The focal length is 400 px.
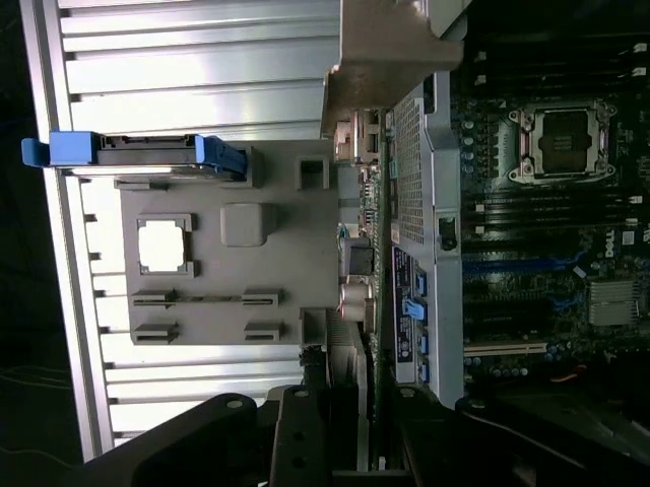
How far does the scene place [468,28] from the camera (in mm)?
337

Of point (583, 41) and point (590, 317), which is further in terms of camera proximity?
point (590, 317)

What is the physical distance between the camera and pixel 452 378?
0.824 ft

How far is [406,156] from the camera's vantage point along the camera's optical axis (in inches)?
12.03

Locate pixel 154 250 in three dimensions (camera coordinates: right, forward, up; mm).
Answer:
(-166, 391, -2)

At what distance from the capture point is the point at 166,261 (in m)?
0.393

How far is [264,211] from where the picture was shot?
269 mm

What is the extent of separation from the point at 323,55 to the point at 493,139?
0.182 meters

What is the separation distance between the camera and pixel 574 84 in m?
0.371

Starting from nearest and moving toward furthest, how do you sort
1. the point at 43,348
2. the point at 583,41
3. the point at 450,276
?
the point at 450,276, the point at 583,41, the point at 43,348

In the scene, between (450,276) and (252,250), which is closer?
(450,276)

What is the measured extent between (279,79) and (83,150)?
21.0 cm

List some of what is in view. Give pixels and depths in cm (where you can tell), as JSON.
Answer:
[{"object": "gpu", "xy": [355, 289]}, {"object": "case wall", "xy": [442, 203], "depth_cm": 23.8}, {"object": "tray", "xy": [296, 268], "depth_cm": 41.0}]

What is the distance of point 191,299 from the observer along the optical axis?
0.399 meters

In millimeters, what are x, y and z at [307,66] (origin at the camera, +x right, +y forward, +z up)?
(-16, 390, 179)

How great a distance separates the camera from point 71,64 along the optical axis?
0.394 meters

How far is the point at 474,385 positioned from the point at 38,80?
0.531 metres

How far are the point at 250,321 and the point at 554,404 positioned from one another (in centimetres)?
30.0
